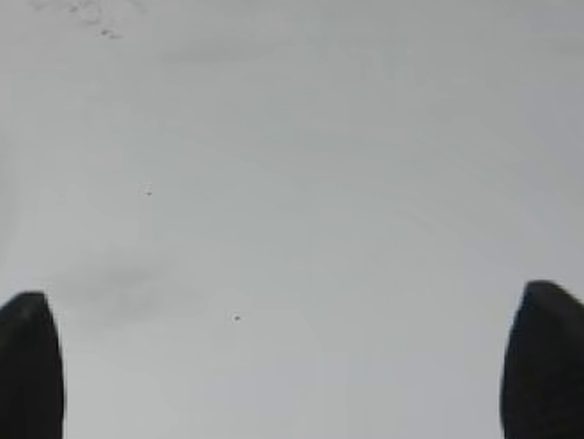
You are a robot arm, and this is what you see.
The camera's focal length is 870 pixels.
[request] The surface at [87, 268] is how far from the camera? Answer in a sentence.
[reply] From the viewpoint of this photo, the surface at [87, 268] is 36.5 cm away.
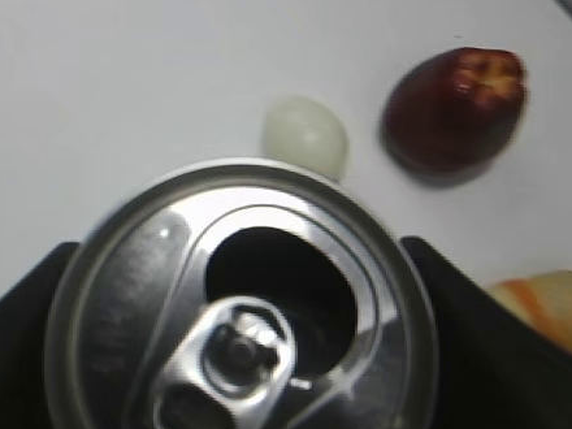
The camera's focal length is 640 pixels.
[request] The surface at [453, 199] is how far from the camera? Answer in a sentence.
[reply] From the viewpoint of this photo, the surface at [453, 199] is 36.0 cm away.
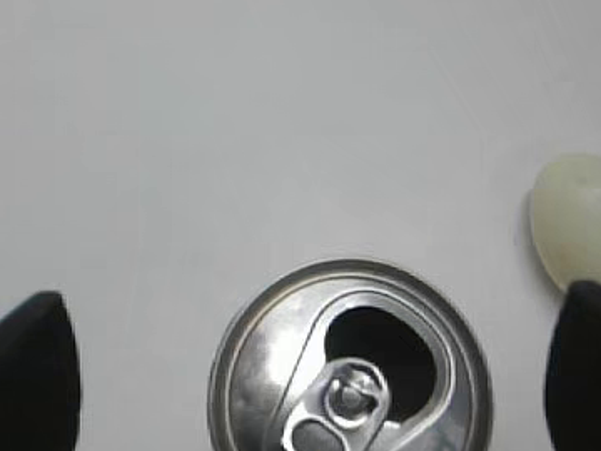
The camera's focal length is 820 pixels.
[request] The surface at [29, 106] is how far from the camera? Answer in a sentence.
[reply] From the viewpoint of this photo, the surface at [29, 106] is 29.1 cm away.
